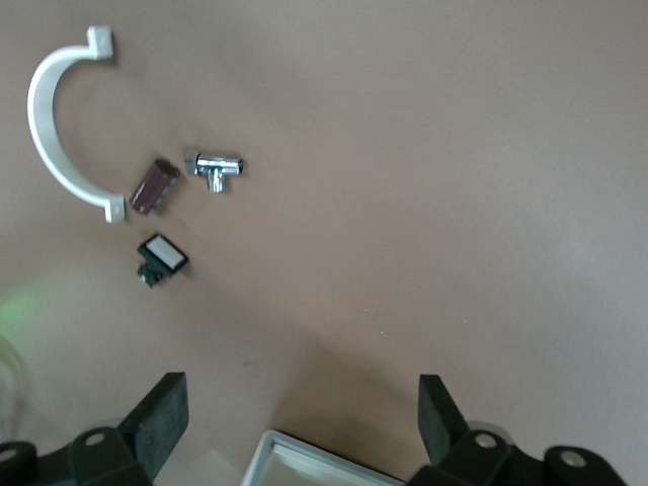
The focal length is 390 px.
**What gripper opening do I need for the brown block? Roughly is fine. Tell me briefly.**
roughly 28mm

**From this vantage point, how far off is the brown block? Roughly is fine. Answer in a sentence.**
Its depth is about 423mm.

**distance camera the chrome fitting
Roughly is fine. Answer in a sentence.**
The depth is 406mm.

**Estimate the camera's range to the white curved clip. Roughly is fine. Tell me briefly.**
Roughly 428mm.

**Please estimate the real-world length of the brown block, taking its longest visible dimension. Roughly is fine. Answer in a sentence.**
It measures roughly 66mm.

